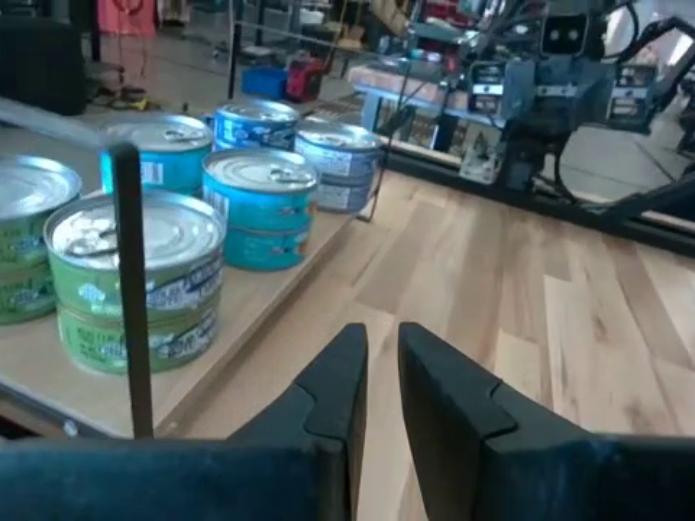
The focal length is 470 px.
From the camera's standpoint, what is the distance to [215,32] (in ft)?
16.92

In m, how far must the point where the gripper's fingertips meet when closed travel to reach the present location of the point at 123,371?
0.18

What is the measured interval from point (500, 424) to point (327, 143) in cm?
38.9

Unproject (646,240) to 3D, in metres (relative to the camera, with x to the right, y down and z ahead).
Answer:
(0.426, -0.028, 0.668)

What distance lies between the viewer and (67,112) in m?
3.30

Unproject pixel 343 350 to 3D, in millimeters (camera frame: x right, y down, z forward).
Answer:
(-1, 17, 87)

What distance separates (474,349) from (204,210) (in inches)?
9.44

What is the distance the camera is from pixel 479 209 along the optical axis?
0.67m

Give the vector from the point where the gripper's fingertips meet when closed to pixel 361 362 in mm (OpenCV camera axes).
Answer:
(-7, -2, -26)

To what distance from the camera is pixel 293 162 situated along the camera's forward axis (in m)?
0.36

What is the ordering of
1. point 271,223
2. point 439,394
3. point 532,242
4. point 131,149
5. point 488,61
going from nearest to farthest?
1. point 439,394
2. point 131,149
3. point 271,223
4. point 488,61
5. point 532,242

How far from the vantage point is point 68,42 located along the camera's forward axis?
10.368 ft

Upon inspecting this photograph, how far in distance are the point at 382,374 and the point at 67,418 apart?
199 millimetres

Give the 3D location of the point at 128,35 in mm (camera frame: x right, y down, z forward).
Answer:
(-2177, -2233, 4615)

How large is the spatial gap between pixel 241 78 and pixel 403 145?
4.39 metres

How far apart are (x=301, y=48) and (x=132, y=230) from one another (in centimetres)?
530.4

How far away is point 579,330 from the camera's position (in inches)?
17.14

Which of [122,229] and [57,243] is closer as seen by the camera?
[122,229]

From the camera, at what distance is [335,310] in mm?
394

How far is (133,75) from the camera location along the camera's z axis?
4269 millimetres

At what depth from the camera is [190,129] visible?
0.39 metres

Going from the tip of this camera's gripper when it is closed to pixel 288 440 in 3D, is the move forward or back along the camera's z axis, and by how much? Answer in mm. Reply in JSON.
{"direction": "back", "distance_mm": 53}

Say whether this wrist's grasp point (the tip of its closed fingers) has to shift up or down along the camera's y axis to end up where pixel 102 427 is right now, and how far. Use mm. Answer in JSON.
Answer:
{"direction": "down", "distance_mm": 55}

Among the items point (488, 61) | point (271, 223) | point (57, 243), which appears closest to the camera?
point (57, 243)

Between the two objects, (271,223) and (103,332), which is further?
(271,223)

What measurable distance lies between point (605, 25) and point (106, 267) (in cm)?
54.1

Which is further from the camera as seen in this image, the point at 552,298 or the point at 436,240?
the point at 436,240
